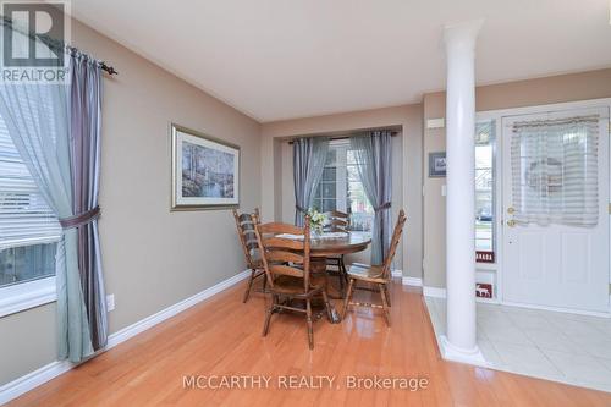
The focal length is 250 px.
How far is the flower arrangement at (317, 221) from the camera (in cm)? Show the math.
Opposite edges: (313, 208), (318, 235)
Physical span ≈ 32.6 cm
Span in the image = sqrt((318 - 313)^2 + (235 - 208)^2) = 27 px
Depth = focal length * physical span / span in the image = 250 * 32.6 / 27 = 301.9 cm
